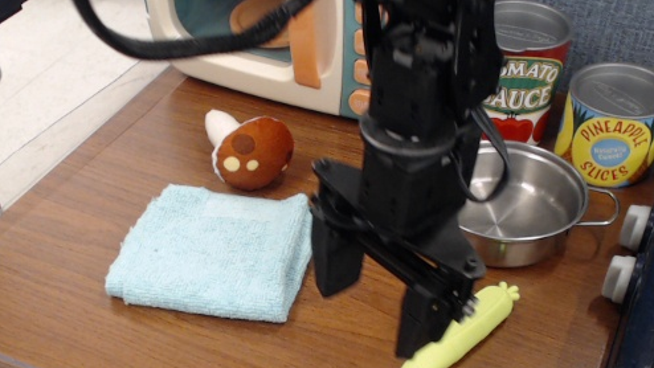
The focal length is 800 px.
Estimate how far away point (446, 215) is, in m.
0.360
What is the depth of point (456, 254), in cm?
34.0
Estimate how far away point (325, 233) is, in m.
0.385
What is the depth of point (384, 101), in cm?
31.8
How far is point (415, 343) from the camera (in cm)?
36.6
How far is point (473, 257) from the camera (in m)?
0.339
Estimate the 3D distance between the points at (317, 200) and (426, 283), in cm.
7.9
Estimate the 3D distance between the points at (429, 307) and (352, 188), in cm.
6.8
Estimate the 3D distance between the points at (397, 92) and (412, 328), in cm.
10.7
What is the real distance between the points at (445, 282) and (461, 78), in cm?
8.8
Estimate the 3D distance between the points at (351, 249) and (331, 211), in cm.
3.0
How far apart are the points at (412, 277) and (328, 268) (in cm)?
5.3
